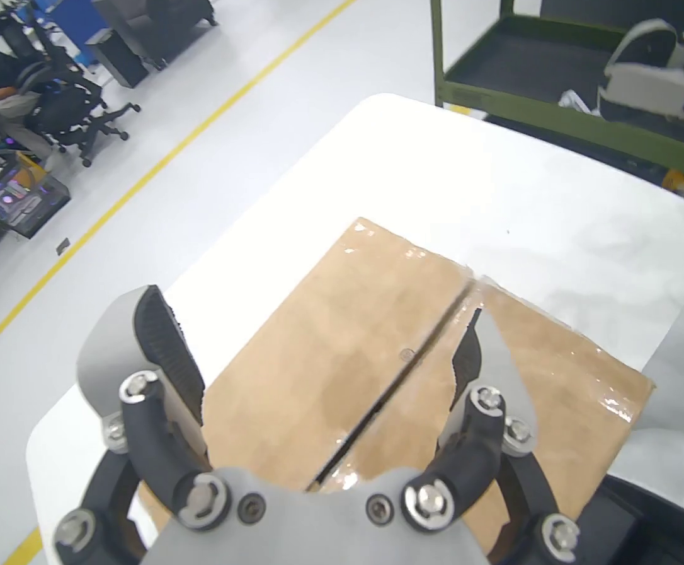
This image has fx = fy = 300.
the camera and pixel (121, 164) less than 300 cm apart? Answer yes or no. Yes.
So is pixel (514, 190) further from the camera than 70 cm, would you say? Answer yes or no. No.
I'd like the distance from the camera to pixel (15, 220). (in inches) 75.3 in.
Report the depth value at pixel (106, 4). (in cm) 235.1 cm.
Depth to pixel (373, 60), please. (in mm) 1854 mm.
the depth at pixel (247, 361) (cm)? 24.9 cm.
